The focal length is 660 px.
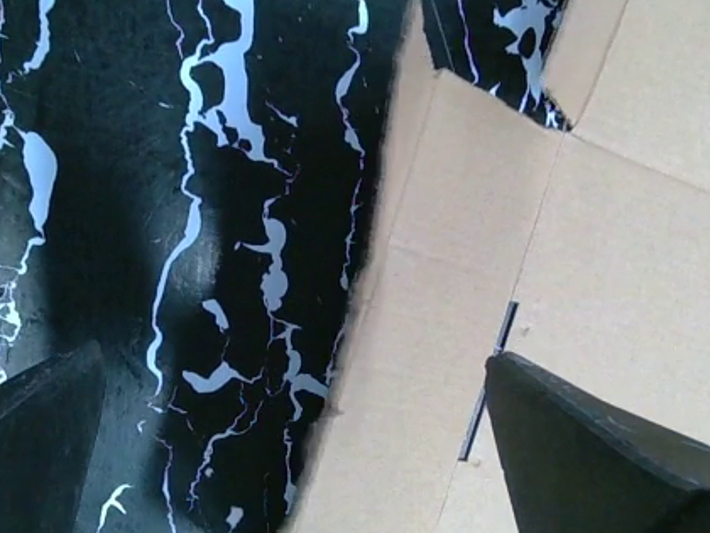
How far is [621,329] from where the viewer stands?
25.1cm

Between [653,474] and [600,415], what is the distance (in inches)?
0.89

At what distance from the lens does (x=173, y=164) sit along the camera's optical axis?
0.19 m

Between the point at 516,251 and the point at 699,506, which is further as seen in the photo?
the point at 516,251

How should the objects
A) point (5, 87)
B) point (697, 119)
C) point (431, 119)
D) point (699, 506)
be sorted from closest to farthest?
1. point (699, 506)
2. point (5, 87)
3. point (431, 119)
4. point (697, 119)

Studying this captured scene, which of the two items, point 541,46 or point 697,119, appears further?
point 697,119

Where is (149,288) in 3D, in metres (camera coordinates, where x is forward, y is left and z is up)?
(0.190, 0.060, -0.006)

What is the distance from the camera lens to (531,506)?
0.12m

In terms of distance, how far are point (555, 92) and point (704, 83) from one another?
7.0cm

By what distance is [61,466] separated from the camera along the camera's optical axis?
4.64 inches

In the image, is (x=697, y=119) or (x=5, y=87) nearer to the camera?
(x=5, y=87)

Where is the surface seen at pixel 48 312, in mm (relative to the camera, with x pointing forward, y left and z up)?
(181, 87, -13)

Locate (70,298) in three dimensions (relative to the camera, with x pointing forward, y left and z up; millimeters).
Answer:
(183, 82, -9)

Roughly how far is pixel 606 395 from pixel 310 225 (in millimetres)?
133

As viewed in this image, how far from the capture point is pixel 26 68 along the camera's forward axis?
17.1cm

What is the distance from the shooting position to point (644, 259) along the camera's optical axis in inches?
9.84

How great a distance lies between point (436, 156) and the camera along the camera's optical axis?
0.705 feet

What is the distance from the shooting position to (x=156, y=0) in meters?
0.18

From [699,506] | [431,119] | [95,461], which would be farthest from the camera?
[431,119]

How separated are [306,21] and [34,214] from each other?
96 millimetres

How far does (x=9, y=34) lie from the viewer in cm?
16.8

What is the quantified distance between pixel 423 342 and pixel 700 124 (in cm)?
13.2

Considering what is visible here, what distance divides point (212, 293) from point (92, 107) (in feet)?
0.21
